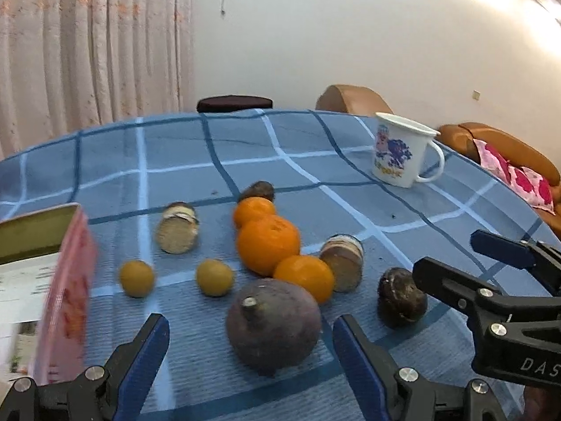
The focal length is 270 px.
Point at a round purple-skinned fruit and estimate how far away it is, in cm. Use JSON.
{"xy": [272, 321], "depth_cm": 12.4}
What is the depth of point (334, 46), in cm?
190.9
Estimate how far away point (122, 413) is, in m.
0.063
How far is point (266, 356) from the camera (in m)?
0.126
